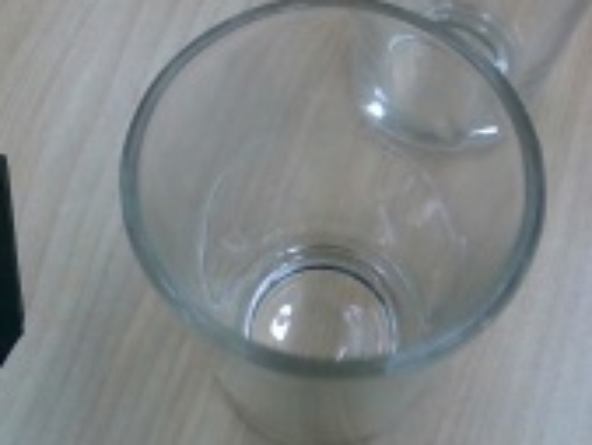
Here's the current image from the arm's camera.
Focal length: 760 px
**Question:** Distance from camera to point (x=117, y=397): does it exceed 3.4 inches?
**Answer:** Yes.

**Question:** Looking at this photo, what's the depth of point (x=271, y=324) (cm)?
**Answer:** About 21.4 centimetres.

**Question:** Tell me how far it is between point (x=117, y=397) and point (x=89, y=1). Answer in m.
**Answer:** They're about 0.138 metres apart.

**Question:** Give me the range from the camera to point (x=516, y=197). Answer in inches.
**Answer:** Roughly 4.7 inches from the viewpoint.

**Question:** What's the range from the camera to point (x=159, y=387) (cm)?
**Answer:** About 21.2 centimetres.

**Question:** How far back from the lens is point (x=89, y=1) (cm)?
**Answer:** I'd estimate 26.2 centimetres.

